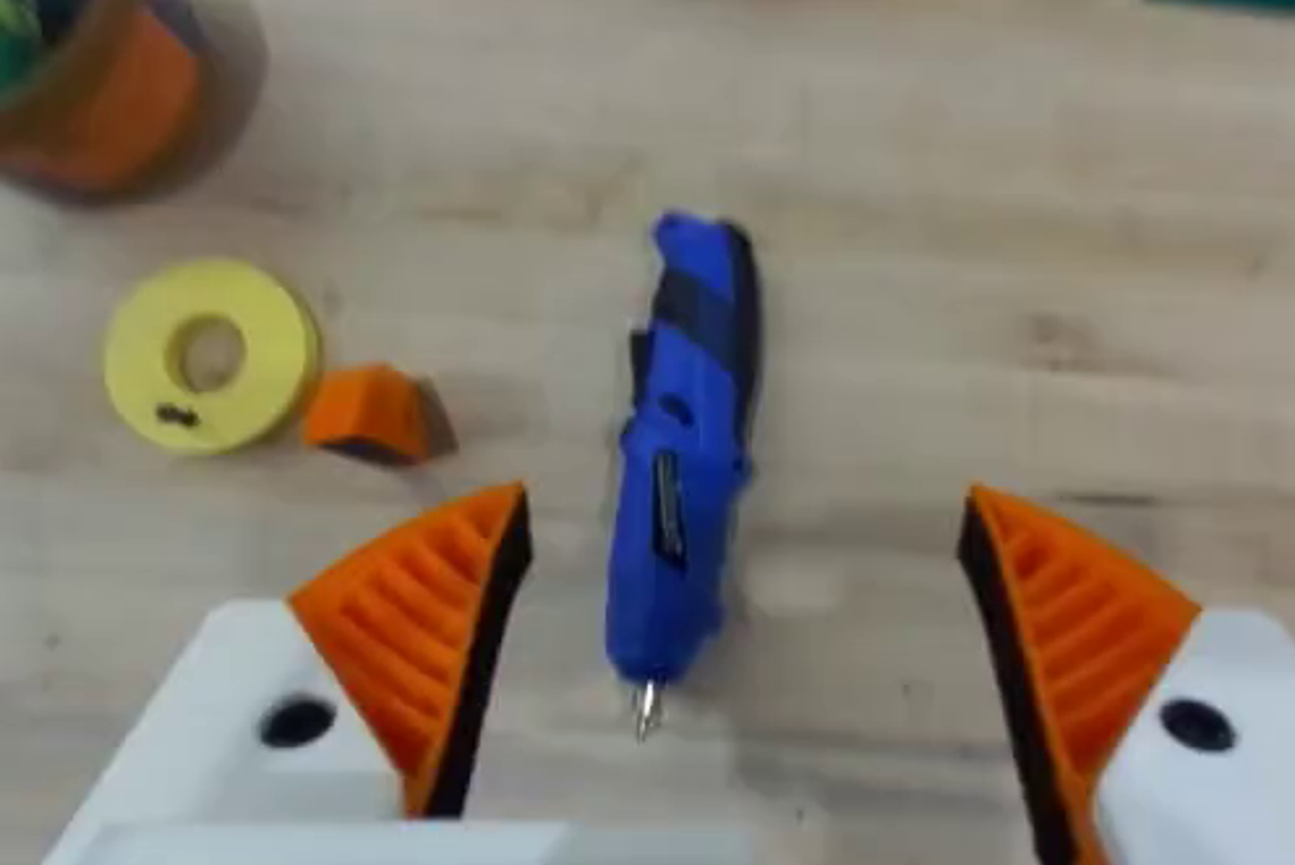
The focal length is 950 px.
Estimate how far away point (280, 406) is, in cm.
41.8
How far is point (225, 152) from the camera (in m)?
0.452
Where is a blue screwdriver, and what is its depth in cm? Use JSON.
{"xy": [695, 351], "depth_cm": 40.1}
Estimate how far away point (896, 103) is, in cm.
45.9
